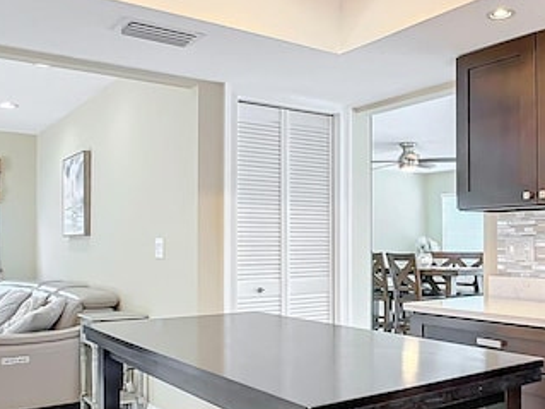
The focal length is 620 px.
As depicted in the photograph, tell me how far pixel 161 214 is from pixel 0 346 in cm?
134

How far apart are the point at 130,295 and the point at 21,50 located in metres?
2.08

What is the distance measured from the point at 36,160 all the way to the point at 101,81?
100 inches

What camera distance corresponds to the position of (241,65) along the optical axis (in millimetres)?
3537

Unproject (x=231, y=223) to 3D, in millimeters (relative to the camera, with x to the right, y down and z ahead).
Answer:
(-252, 123, 4014)

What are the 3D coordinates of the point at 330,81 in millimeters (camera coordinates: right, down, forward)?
(362, -748, 3836)

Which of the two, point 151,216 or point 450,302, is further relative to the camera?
point 151,216

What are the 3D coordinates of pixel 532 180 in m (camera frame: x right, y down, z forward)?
(1.18, -0.11, 2.74)

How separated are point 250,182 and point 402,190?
24.0ft

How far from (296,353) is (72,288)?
412 centimetres

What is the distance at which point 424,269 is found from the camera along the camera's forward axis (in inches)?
300

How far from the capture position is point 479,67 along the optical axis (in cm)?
303

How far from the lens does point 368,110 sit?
4524mm

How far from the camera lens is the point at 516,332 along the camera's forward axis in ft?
7.91

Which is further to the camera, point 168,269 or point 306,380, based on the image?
point 168,269

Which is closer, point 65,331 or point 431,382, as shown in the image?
point 431,382

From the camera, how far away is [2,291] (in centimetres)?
628

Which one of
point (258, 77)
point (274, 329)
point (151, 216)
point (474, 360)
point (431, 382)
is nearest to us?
point (431, 382)

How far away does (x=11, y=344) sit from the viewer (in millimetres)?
4280

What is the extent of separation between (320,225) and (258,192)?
59 cm

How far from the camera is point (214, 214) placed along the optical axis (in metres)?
3.93

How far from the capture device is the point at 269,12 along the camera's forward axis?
298cm

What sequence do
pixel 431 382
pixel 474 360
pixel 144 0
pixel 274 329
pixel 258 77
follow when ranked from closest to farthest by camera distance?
pixel 431 382, pixel 474 360, pixel 274 329, pixel 144 0, pixel 258 77
